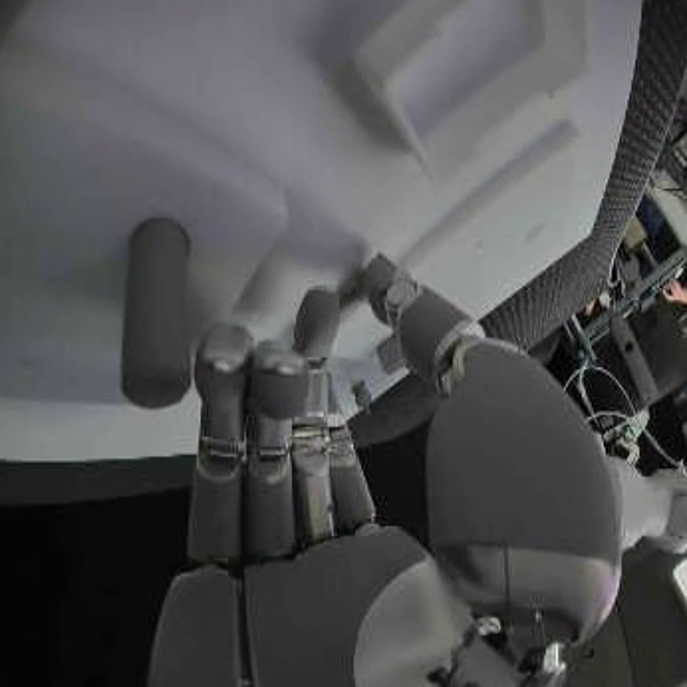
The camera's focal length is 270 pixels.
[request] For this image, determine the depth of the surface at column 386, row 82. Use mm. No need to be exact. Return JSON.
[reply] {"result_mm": 52}
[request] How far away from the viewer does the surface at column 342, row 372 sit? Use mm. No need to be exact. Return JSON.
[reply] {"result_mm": 219}
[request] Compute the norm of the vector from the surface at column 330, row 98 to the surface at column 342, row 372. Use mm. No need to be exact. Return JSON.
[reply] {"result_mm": 169}
